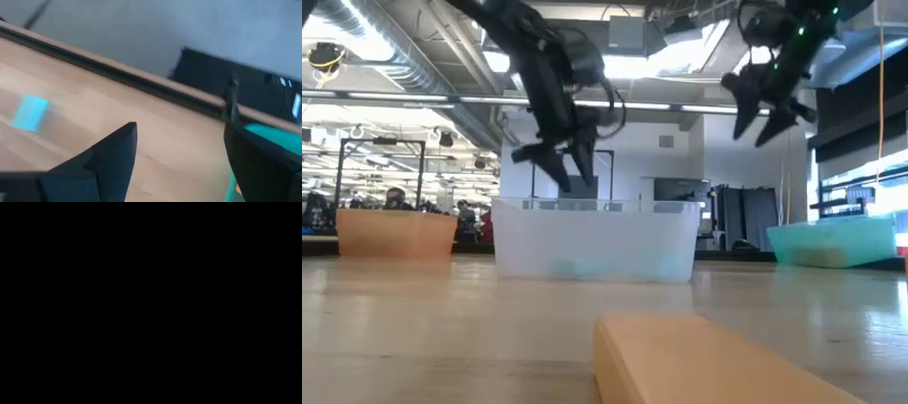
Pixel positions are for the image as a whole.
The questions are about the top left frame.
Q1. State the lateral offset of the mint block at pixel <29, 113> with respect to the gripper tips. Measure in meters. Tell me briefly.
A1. My estimate is 0.253 metres left.

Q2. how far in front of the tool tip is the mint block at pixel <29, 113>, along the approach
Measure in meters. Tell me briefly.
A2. 0.222 metres.

